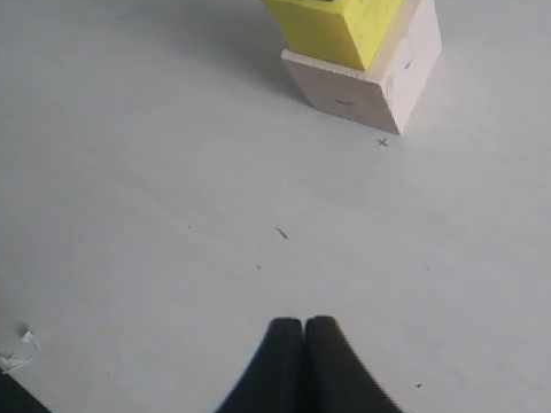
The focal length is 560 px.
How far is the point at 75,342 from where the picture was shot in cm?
49.5

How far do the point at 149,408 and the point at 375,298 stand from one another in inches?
7.78

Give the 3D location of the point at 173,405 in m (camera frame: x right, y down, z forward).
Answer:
(-0.078, 0.153, 0.441)

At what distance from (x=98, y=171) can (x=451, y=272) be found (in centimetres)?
34.0

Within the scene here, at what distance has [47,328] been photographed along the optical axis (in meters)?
0.511

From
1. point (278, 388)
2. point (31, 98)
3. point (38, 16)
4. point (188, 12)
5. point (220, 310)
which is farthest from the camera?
point (38, 16)

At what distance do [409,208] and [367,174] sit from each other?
0.141 feet

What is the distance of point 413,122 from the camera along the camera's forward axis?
0.436 meters

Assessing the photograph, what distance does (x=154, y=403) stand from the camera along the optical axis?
44.8 cm

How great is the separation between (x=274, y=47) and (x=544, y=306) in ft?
1.017

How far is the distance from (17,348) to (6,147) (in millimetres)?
215

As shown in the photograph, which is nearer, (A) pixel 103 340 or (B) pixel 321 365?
(B) pixel 321 365

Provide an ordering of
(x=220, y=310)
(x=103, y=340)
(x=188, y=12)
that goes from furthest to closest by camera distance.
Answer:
(x=188, y=12) → (x=103, y=340) → (x=220, y=310)

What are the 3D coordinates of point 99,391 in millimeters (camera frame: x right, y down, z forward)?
(-143, 151, 471)

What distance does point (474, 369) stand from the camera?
365 mm

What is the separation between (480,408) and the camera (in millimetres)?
357

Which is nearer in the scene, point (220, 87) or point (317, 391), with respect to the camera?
point (317, 391)

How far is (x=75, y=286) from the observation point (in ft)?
1.689

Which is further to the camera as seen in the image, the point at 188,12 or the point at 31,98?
the point at 31,98

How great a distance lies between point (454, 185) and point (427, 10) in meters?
0.124

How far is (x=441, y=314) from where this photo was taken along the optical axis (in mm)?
383

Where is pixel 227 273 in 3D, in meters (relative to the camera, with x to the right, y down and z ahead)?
(-0.038, 0.054, 0.458)

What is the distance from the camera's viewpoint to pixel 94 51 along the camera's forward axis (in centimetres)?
60.3
